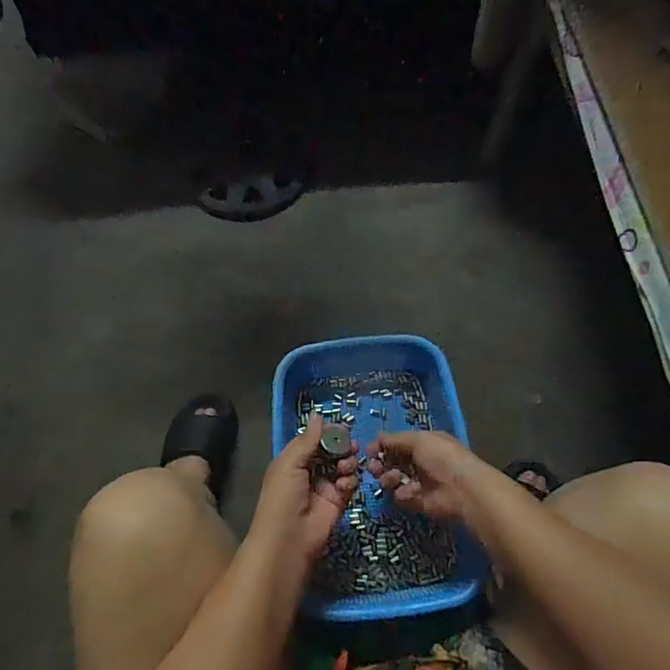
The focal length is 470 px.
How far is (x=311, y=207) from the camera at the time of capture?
1.079m

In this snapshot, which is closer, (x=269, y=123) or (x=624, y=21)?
(x=624, y=21)

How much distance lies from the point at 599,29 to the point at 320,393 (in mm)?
787

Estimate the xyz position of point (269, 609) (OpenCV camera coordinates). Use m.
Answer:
(-0.050, 0.207, 0.356)

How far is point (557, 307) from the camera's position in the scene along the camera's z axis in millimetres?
894

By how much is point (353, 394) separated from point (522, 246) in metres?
0.551

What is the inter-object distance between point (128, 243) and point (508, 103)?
82.4cm

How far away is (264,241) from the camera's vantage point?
1077 millimetres

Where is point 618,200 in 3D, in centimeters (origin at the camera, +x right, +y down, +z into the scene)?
(36.8, -17.5, 61.2)

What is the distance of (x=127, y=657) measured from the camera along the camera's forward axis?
1.134ft

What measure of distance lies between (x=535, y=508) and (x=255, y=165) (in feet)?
3.060

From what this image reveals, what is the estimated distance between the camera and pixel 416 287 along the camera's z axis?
1.048m

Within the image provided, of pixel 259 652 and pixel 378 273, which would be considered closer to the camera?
pixel 259 652

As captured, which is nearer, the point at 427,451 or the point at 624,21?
the point at 427,451

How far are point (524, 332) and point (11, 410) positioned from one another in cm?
111.0

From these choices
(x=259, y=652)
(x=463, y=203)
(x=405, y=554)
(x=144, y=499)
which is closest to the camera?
(x=259, y=652)

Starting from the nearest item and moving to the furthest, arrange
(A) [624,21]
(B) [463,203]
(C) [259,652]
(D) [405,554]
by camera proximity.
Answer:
1. (C) [259,652]
2. (D) [405,554]
3. (A) [624,21]
4. (B) [463,203]

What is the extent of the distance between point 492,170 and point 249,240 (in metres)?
0.541

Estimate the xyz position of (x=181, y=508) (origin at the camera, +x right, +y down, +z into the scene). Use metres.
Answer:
(-0.130, 0.148, 0.401)

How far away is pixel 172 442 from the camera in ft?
2.575

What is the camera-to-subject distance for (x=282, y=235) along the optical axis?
1.082 meters

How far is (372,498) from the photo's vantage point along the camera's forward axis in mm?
547

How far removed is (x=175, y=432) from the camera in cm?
79.5
